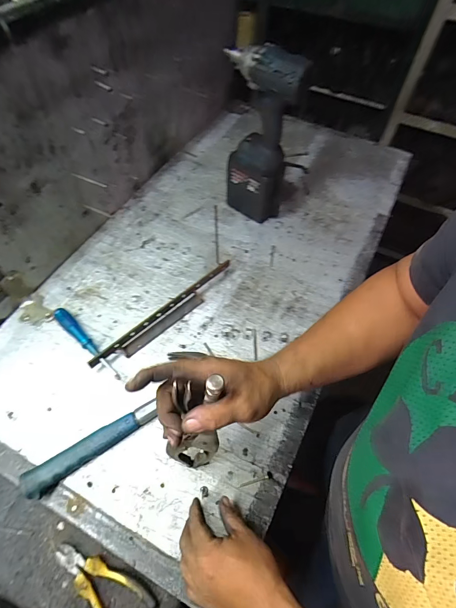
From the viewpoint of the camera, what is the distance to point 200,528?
0.429 meters

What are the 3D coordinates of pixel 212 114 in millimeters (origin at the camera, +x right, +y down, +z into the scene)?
(-48, -574, 1033)

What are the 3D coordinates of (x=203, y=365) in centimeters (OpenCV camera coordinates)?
(-2.6, 6.3, 35.3)

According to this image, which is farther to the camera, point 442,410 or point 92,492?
point 92,492

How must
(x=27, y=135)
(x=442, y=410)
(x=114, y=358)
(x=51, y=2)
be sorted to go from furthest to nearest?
(x=114, y=358)
(x=27, y=135)
(x=51, y=2)
(x=442, y=410)

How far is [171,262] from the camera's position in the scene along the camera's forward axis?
74.5cm

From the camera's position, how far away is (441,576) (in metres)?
0.215

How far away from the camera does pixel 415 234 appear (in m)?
1.740

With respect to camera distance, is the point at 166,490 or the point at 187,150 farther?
the point at 187,150

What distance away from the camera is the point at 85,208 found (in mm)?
711

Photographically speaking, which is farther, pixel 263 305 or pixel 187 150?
pixel 187 150

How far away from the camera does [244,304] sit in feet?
2.276

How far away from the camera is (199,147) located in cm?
99.4

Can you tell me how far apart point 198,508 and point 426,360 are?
358 millimetres

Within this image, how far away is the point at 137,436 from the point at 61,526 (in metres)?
0.162

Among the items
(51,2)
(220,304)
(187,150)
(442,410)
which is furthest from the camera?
(187,150)

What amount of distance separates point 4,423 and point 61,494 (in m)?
0.153

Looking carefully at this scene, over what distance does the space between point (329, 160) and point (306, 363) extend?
818 millimetres

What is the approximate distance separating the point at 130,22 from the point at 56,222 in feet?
1.215

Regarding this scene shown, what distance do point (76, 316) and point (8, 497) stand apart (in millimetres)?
310

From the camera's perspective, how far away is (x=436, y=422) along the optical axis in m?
0.258

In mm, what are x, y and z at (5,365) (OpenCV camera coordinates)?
(-393, 110, 602)

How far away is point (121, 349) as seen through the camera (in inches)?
24.22
